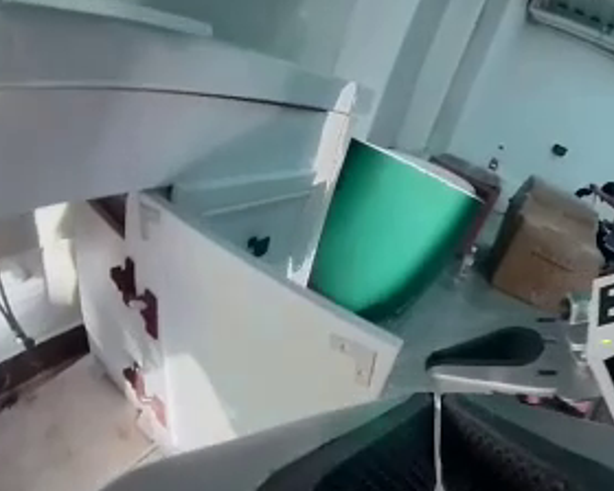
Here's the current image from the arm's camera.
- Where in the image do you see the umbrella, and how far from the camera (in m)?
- umbrella not found
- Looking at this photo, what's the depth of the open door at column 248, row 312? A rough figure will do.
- ~0.3m
